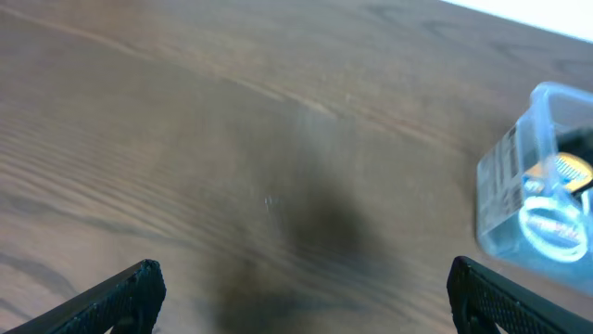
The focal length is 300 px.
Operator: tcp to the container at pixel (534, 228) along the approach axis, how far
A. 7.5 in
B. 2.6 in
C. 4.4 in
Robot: C
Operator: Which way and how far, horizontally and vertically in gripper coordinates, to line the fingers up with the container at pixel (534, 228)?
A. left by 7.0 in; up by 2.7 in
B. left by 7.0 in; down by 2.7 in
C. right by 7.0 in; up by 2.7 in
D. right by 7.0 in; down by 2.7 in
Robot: D
